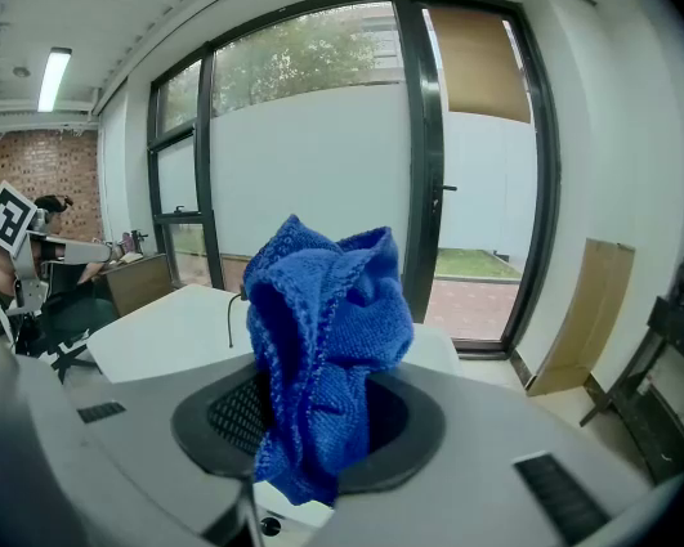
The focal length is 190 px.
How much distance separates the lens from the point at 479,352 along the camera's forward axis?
1.220m

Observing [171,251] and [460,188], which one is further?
[171,251]

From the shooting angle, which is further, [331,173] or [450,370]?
[331,173]

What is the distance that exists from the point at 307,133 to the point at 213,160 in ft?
2.429

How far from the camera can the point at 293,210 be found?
1.132 m

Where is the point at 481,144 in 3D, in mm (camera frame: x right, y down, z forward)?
(764, -659, 815)

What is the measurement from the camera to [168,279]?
0.999 metres

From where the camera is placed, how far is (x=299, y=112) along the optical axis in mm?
897

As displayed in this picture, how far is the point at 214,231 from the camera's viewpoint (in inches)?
50.01

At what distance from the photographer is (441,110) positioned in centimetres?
77.7

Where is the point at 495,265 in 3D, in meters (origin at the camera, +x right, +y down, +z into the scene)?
(0.953, -0.032, 1.074)

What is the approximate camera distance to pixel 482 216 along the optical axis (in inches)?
37.57

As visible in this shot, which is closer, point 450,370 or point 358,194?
point 450,370

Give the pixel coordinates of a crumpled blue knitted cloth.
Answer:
(325, 300)

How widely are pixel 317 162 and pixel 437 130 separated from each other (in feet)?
2.214

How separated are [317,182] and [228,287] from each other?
1.127 m

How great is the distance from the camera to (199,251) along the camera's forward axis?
1405 millimetres

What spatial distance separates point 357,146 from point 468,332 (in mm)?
1435
